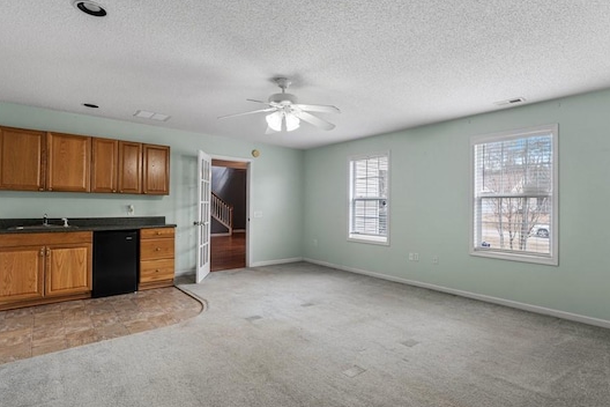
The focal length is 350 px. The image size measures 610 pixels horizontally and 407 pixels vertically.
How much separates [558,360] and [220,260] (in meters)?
6.14

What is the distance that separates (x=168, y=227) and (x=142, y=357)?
2662 millimetres

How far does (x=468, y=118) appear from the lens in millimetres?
4595

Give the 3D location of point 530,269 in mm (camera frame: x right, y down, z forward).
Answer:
(2670, 784, 3926)

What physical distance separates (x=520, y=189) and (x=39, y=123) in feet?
20.5

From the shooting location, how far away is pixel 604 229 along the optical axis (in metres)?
3.39

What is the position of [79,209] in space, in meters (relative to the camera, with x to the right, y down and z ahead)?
(-3.17, 0.09, 5.15)

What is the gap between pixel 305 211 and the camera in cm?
752

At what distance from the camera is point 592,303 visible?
11.4 ft

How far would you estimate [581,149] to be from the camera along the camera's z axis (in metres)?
3.55

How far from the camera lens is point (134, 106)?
4.64 m

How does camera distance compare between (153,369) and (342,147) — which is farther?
(342,147)

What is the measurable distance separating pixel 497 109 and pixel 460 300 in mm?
2491

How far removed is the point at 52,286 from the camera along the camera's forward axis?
4.37 m

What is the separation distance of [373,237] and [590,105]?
3564 mm

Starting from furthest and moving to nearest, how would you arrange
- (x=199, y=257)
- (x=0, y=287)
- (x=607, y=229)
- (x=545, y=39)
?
1. (x=199, y=257)
2. (x=0, y=287)
3. (x=607, y=229)
4. (x=545, y=39)

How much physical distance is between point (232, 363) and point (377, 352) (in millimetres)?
1176

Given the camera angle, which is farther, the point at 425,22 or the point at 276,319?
the point at 276,319

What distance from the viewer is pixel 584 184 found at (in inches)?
139

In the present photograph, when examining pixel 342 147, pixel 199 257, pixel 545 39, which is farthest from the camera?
pixel 342 147

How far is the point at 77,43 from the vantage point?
2821 millimetres

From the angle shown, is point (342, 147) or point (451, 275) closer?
point (451, 275)

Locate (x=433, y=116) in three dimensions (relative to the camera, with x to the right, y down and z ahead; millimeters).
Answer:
(1761, -1186, 4616)
